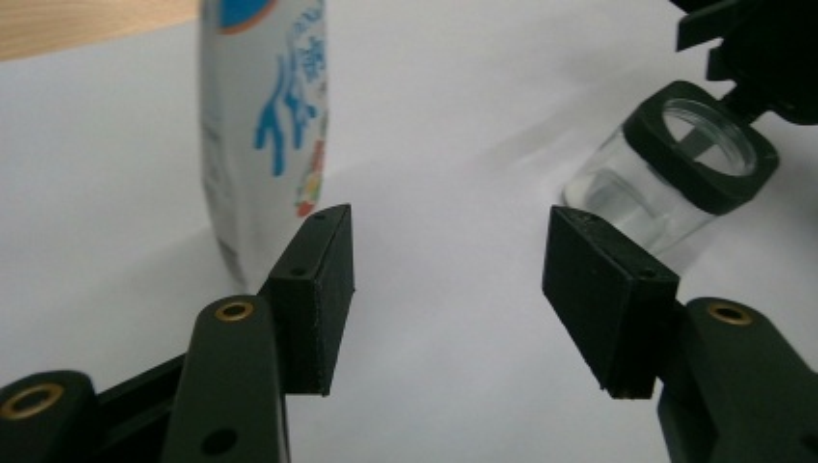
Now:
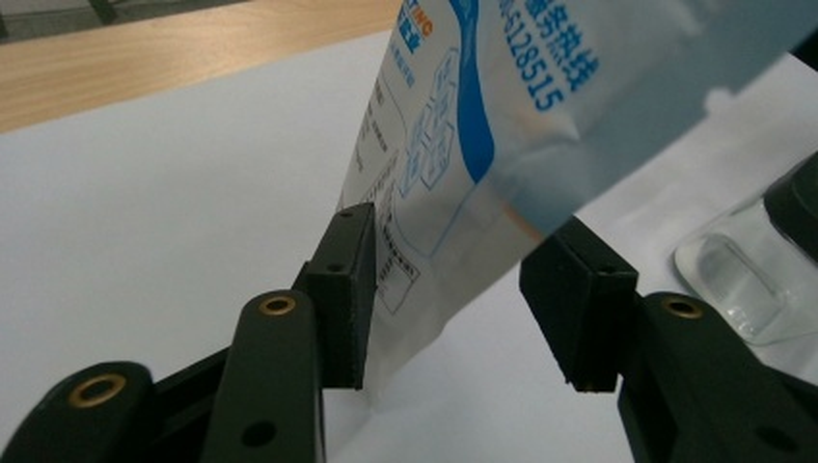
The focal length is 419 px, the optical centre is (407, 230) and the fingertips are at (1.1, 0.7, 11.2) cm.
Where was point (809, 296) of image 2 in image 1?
[682, 217]
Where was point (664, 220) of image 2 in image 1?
[556, 161]
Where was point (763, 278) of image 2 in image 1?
[646, 206]
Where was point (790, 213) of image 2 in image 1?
[647, 141]
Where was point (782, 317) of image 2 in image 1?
[665, 237]
